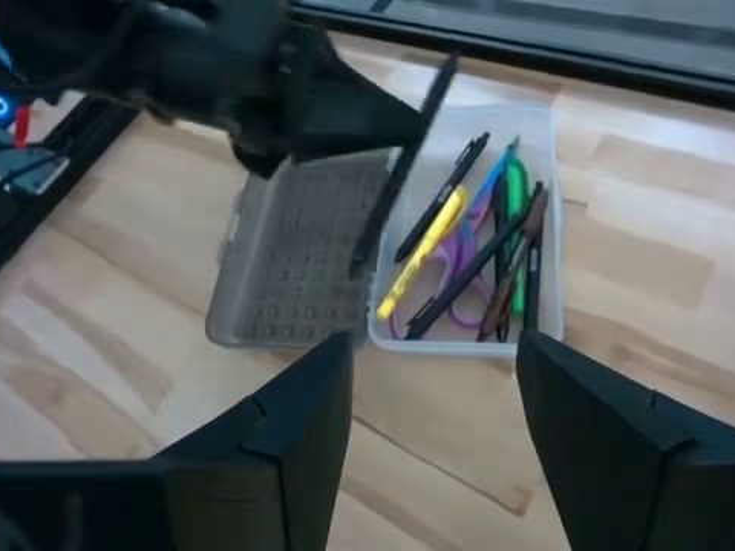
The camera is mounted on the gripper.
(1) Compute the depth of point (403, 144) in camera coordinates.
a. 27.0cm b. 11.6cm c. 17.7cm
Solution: a
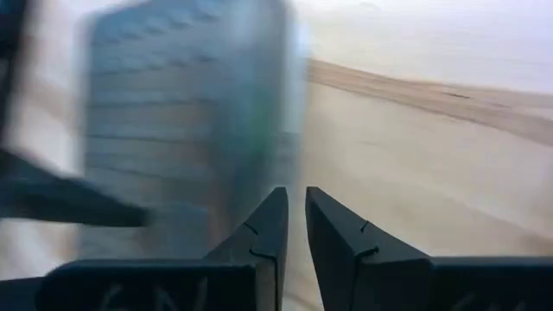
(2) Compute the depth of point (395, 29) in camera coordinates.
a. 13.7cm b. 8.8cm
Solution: a
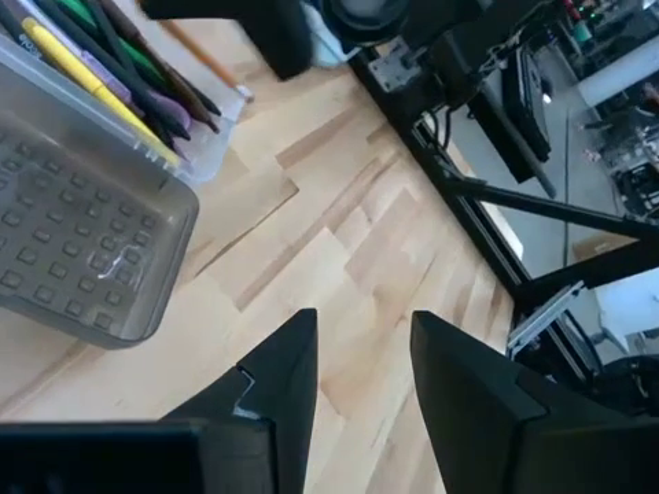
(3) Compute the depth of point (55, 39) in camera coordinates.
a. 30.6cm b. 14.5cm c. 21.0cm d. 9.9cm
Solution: a
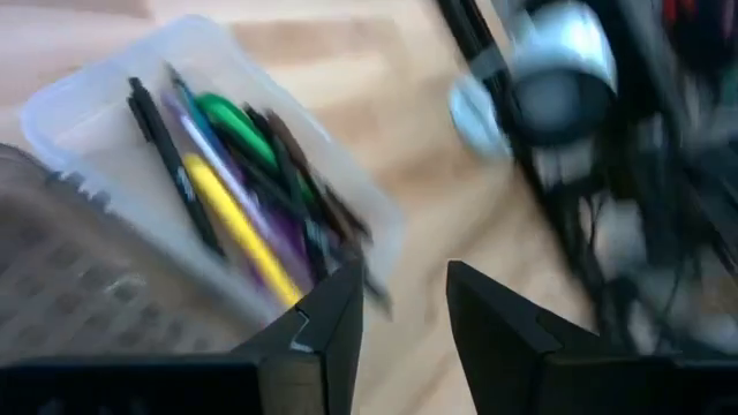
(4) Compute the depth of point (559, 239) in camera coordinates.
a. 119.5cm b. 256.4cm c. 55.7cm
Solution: c
